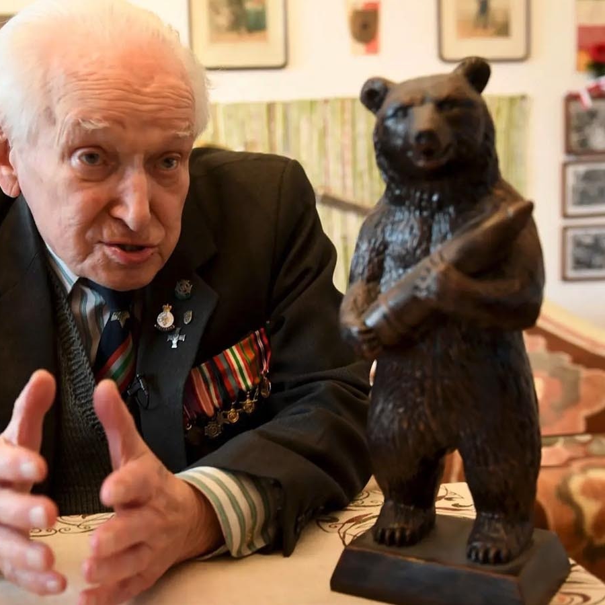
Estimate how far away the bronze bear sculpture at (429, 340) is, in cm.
67.6
